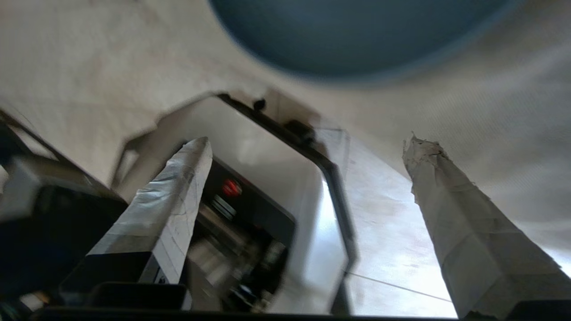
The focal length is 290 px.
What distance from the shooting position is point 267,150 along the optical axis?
0.483 meters

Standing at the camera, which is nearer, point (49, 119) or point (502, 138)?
point (502, 138)

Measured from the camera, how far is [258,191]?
478 mm

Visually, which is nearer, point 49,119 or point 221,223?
point 221,223

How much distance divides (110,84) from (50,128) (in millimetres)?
340

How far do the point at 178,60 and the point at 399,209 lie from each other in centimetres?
76.2

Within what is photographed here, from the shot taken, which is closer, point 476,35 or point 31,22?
point 476,35

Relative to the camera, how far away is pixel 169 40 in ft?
2.901

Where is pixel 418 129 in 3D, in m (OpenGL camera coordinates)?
(0.084, 0.021, -0.184)

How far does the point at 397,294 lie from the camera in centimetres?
69.4

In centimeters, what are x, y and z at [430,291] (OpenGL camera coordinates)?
(33.5, -30.4, -66.3)

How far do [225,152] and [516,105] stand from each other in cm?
42.5

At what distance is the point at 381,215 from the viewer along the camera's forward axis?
2.315ft

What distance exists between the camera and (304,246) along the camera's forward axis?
453 millimetres

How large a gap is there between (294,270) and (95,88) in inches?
37.74

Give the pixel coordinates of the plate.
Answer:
(357, 35)

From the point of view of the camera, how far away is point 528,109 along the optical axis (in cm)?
14.6

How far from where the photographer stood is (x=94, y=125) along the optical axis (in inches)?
39.22
